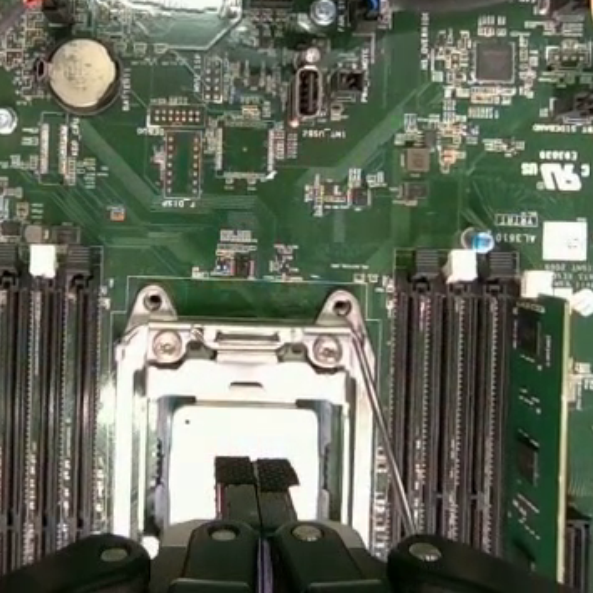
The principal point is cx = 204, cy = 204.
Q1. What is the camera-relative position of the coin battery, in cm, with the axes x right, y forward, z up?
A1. (-3.5, 19.2, 3.8)

